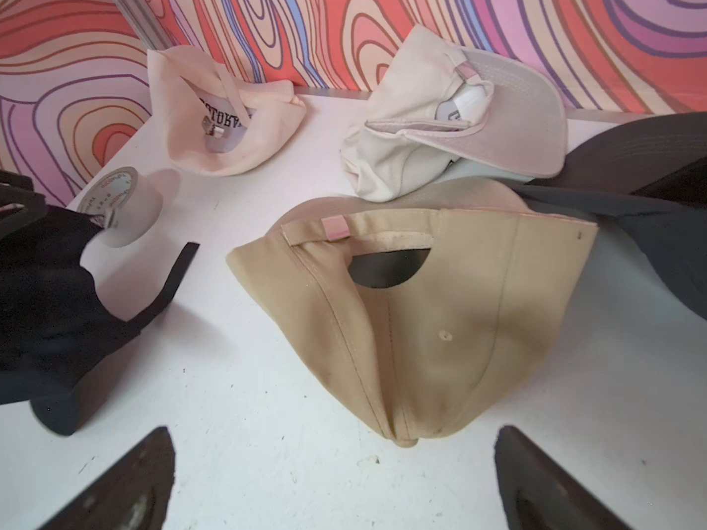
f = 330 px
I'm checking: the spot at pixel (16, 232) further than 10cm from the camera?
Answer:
yes
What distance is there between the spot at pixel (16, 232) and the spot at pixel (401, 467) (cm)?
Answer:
34.4cm
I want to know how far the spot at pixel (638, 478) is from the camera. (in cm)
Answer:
20.5cm
